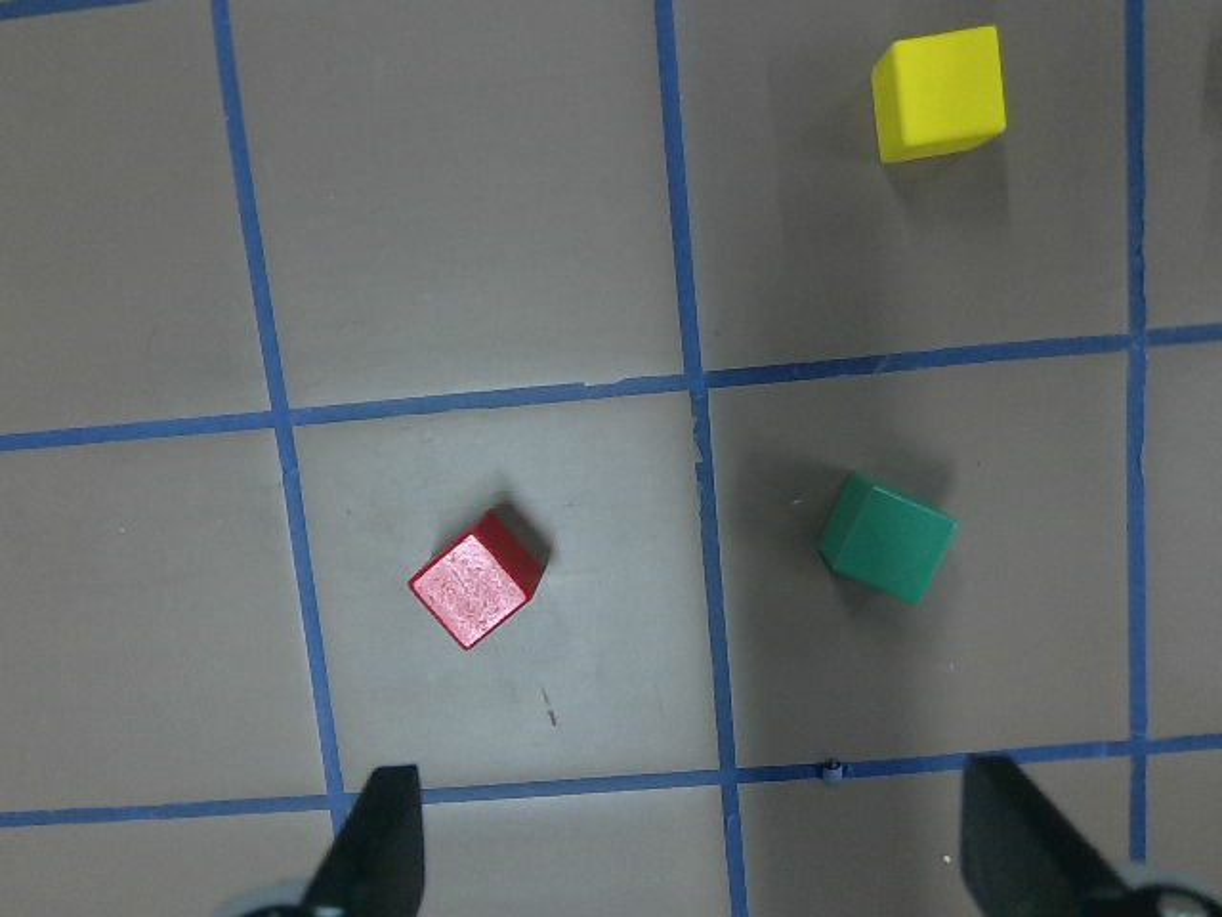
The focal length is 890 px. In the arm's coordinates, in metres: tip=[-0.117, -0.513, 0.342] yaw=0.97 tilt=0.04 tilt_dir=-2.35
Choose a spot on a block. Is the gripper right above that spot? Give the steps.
Block: at (940, 96)
Going straight down, the gripper lands at: (665, 497)
Offset right in the image ≈ 0.132 m
Offset up in the image ≈ 0.200 m
Image right, in the arm's axes = (cos(yaw), sin(yaw)) = (cos(0.97), sin(0.97)) = (0.565, 0.825)
Image up, in the arm's axes = (-sin(yaw), cos(yaw)) = (-0.825, 0.565)
Move = offset right · image right + offset up · image up = 0.132 · (0.565, 0.825) + 0.200 · (-0.825, 0.565) = (-0.090, 0.222) m
Goal = tip + move = (-0.117, -0.513) + (-0.090, 0.222) = (-0.207, -0.291) m
Distance to move = √((-0.090)² + 0.222²) = 0.240 m
Lined up (within 0.02 m)? 0.240 ≥ 0.02, so no
